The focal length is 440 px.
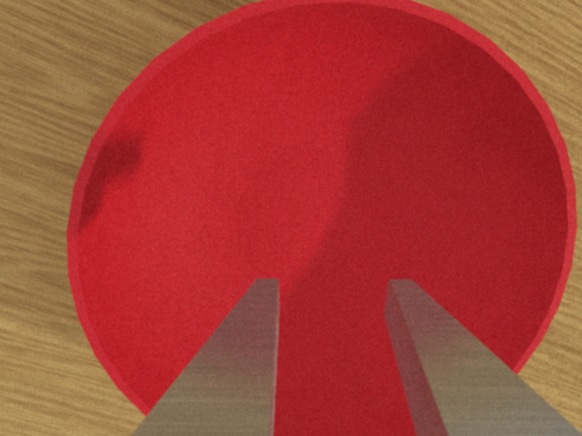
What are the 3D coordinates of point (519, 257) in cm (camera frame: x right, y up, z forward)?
(8.3, -1.4, 16.1)

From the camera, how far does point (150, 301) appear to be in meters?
0.16

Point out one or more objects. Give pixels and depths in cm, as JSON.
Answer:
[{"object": "bowl", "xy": [321, 203], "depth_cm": 18.2}]

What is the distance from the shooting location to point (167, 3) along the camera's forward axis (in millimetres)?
159

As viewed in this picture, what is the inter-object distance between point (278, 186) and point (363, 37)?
0.07 m

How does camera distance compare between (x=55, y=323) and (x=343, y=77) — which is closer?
(x=343, y=77)

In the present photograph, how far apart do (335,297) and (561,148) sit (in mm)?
104

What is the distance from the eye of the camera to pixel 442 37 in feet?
0.41

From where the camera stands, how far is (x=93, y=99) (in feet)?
0.54

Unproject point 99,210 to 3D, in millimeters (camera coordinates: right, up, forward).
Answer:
(-59, 2, 136)

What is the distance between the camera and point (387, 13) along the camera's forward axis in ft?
0.40

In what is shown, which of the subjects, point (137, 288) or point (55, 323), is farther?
point (55, 323)

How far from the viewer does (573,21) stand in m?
0.17

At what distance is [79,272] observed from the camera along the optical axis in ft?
0.42

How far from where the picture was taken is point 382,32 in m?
0.13

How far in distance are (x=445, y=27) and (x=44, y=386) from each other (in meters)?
0.21

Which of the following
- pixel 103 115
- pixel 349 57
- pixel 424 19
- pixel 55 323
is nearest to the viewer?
pixel 424 19

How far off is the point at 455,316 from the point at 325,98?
0.10 metres
